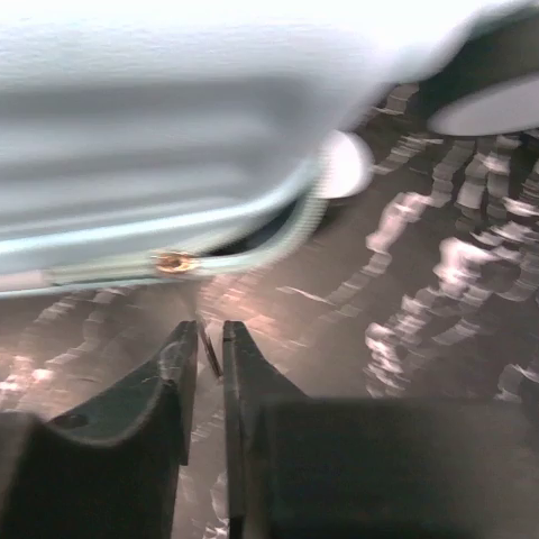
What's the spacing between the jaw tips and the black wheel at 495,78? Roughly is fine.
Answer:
10 cm
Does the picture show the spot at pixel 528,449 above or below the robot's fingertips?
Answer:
below
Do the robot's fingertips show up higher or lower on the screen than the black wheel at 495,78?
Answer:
lower
